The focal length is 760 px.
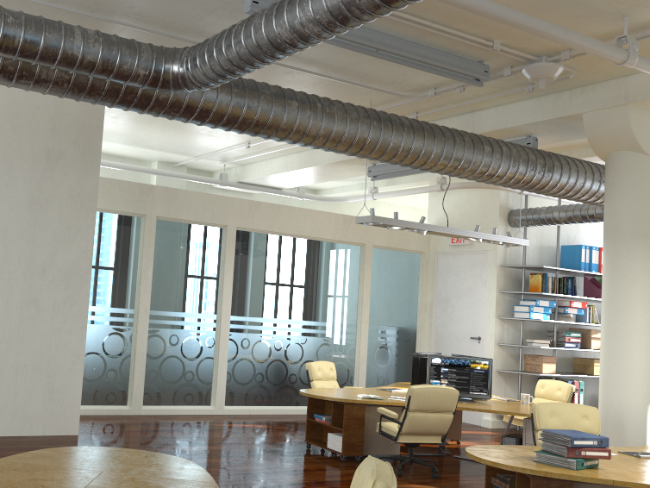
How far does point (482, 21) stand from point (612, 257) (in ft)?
10.6

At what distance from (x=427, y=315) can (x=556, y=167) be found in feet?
19.5

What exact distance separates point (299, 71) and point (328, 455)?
4588 mm

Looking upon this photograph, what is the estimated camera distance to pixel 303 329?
13296mm

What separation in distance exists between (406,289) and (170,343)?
505 cm

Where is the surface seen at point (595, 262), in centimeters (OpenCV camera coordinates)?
(469, 33, 1471)

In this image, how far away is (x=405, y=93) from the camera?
9.63 meters

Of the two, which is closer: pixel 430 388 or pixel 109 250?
pixel 430 388

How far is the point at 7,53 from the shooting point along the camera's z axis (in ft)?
16.9

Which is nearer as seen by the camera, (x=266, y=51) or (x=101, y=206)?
(x=266, y=51)

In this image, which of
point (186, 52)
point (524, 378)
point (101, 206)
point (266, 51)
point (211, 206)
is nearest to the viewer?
point (266, 51)

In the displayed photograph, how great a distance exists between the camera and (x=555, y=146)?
40.0 feet

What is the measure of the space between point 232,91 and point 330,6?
2.44 meters

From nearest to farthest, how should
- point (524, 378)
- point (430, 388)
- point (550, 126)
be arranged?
point (430, 388) → point (550, 126) → point (524, 378)

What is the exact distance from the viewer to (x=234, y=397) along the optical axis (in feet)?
40.6

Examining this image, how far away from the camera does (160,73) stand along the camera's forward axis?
581cm

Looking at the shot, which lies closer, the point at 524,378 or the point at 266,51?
the point at 266,51

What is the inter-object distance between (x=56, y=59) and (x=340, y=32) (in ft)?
6.99

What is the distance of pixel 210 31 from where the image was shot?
759 centimetres

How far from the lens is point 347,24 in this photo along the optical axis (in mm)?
4564

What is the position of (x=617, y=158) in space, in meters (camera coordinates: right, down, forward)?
(3.14, -0.94, 9.14)

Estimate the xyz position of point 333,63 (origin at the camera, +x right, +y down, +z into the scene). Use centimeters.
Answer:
(8, -198, 853)

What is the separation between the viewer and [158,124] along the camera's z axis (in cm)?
1153
